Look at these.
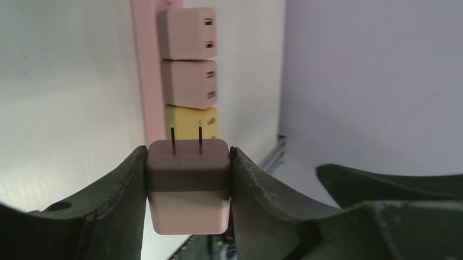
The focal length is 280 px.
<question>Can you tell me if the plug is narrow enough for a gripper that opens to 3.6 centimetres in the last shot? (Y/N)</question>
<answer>N</answer>
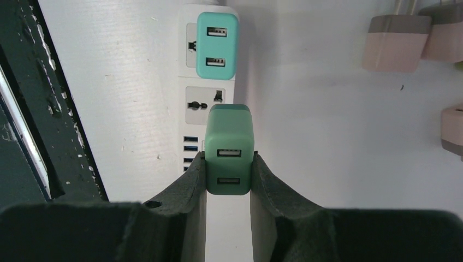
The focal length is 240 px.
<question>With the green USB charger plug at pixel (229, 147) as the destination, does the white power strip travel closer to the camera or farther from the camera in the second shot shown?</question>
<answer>closer</answer>
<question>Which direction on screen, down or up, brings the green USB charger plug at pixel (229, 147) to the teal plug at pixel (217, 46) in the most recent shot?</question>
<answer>up</answer>
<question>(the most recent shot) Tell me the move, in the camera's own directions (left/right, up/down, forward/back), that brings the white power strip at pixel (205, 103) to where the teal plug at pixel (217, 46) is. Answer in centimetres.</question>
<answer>right 1.2, up 3.5 and back 3.5</answer>
